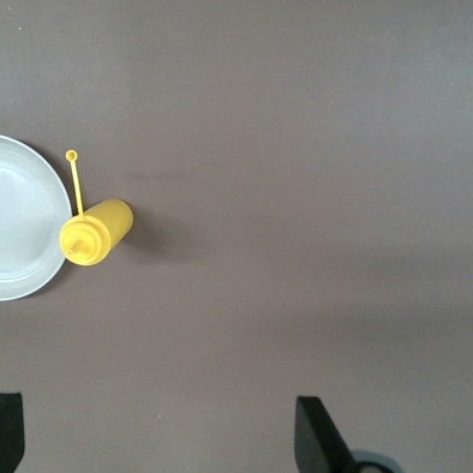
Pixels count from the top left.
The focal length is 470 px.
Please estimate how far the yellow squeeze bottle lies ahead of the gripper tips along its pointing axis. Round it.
10 in

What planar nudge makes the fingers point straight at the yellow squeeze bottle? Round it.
3 in to the left / 1 in up

